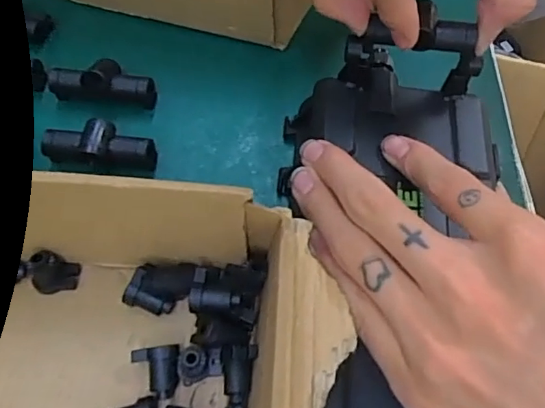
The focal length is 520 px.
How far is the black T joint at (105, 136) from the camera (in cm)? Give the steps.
Edges: (41, 142), (152, 140)
Physical size ≈ 5.4 cm
Apparent size = √((152 - 41)² + (142 - 140)²) = 111 px
Depth = focal length × physical size / apparent size = 520 × 5.4 / 111 = 25.3 cm
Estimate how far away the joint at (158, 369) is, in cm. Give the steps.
Edges: (165, 345), (165, 399)
Physical size ≈ 2.1 cm
Apparent size = 399 - 345 = 54 px
Depth = focal length × physical size / apparent size = 520 × 2.1 / 54 = 20.2 cm
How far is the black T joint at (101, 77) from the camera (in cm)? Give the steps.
Edges: (47, 78), (153, 79)
Physical size ≈ 5.5 cm
Apparent size = √((153 - 47)² + (79 - 78)²) = 106 px
Depth = focal length × physical size / apparent size = 520 × 5.5 / 106 = 27.0 cm
